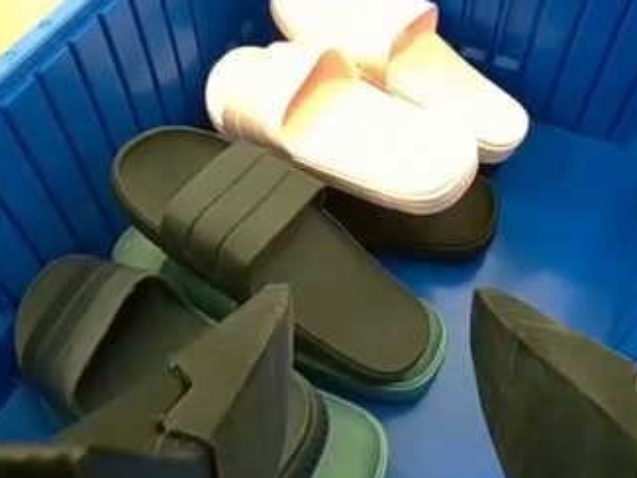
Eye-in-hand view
Query: What's the range from the camera to the surface at (571,288)?
A) 32.4 inches
B) 19.8 inches
C) 52.9 inches
Result: B)
Query: What's the range from the camera to the surface at (142,373)?
A) 15.4 inches
B) 25.2 inches
C) 9.4 inches
D) 5.7 inches
Result: A)
Query: What's the range from the camera to the surface at (581,443)?
A) 1.5 inches
B) 5.2 inches
C) 9.8 inches
D) 2.8 inches
Result: D)
Query: What's the range from the camera to the surface at (332,153)?
A) 10.7 inches
B) 31.4 inches
C) 18.4 inches
D) 6.3 inches
Result: C)
Query: What's the range from the camera to the surface at (334,171)?
A) 18.2 inches
B) 33.4 inches
C) 113.0 inches
D) 61.4 inches
Result: A)
Query: What's the range from the camera to the surface at (200,63)?
A) 42.1 inches
B) 11.0 inches
C) 21.5 inches
D) 5.6 inches
Result: C)
